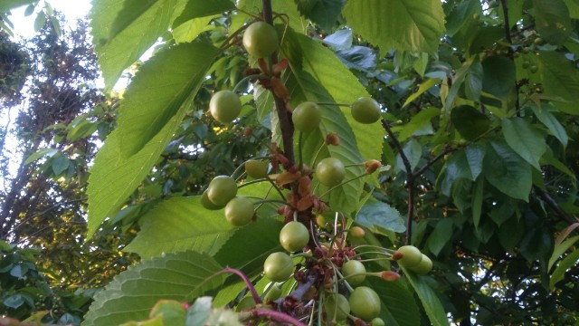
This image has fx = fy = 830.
Question: How wide should I open the fingers to get around the unripe green cherry at <261, 40>, in metres?
Answer: 0.012 meters

Question: How far does the unripe green cherry at <261, 40> sit from the green leaf at <145, 125>, in metres?
Answer: 0.050 meters

Question: How wide is the cherry stem at <342, 184>, so I know how far to open the claw, in metres?
Answer: 0.001 meters

